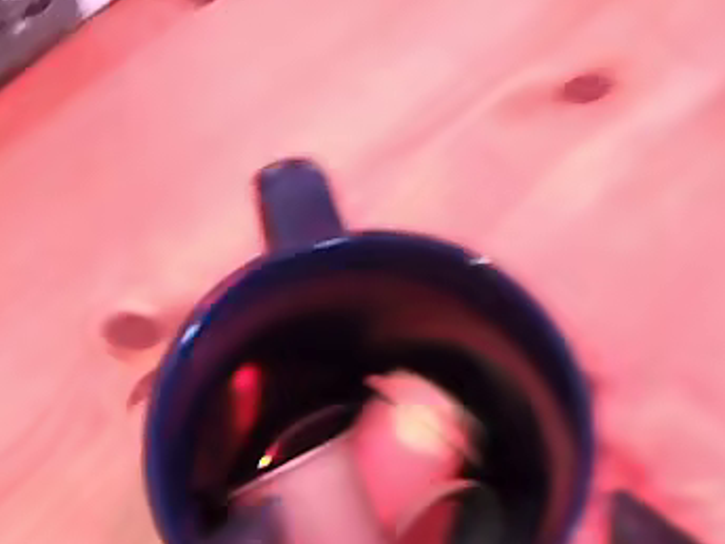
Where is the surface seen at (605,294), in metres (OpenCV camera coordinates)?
(0.074, 0.007, 0.287)

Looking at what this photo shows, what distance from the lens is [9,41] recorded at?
0.978 feet

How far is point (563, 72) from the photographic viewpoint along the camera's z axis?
0.32 meters

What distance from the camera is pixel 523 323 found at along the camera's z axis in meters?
0.19

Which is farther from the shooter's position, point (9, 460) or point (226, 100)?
point (226, 100)

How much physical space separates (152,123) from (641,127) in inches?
6.19

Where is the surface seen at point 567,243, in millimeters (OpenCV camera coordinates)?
(63, -9, 294)

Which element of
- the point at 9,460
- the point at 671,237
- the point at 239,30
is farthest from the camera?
the point at 239,30

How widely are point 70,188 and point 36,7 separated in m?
0.06

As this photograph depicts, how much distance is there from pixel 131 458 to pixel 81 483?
0.048ft

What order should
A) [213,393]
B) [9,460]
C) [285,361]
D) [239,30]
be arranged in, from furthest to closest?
[239,30] > [9,460] > [285,361] > [213,393]

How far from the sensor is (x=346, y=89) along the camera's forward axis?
0.32m

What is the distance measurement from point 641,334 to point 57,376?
0.17 metres

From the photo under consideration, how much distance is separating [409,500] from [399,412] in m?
0.02

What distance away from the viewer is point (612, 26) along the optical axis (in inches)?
12.92

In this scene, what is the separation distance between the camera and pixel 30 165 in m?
0.30

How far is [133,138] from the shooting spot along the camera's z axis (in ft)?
1.00

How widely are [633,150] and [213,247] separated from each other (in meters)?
0.14

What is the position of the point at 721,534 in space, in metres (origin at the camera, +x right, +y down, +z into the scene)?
(0.098, 0.072, 0.258)

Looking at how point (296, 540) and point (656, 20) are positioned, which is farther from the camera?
point (656, 20)

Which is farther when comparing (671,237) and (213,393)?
(671,237)

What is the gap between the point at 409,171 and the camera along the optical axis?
303mm

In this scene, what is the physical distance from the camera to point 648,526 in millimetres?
114
